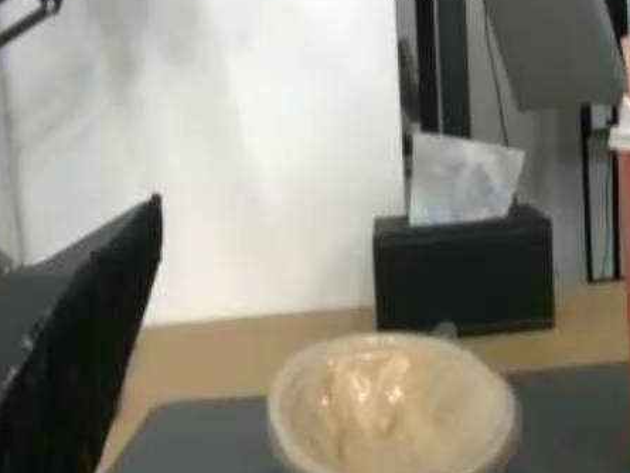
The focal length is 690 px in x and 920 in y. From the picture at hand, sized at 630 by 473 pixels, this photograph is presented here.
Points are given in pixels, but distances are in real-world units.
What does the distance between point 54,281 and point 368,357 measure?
430 mm

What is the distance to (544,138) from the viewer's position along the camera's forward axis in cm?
305.3

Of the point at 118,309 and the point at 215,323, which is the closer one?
the point at 118,309

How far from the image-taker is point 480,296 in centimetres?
76.1

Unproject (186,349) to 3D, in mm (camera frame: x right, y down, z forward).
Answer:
(-155, 103, 851)

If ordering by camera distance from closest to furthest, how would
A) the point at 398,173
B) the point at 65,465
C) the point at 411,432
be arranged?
the point at 65,465, the point at 411,432, the point at 398,173

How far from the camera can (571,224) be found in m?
3.104

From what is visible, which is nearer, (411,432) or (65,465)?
(65,465)

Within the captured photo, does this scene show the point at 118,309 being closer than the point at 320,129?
Yes

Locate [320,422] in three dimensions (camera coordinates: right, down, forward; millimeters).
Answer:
(5, 97, 476)

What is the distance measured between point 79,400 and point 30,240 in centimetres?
95.7

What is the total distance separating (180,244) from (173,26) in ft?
0.723

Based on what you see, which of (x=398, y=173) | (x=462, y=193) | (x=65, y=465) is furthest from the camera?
(x=398, y=173)

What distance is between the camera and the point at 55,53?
37.66 inches

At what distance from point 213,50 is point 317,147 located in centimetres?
17.0

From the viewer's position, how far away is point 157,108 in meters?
0.948

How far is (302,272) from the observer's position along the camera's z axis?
94.7cm

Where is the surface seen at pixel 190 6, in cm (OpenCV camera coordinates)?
(-16.3, -23.0, 92.9)

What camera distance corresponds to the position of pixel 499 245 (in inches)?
29.71

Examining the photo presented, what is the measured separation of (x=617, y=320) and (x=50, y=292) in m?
0.768

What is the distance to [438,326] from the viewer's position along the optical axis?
2.438 ft

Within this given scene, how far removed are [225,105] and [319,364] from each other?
1.623ft

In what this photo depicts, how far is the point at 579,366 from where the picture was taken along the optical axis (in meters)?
0.653
